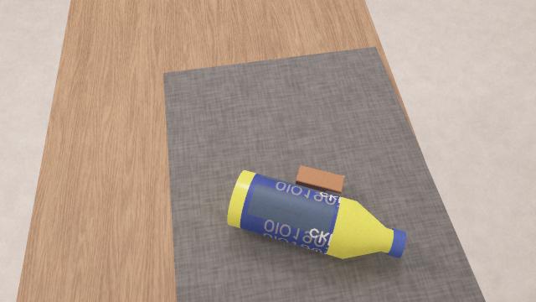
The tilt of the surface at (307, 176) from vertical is 90 deg.
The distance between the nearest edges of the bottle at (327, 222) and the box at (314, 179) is 0.7 cm.
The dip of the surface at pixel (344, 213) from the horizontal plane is 6 deg.
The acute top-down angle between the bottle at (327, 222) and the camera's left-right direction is 17 deg.
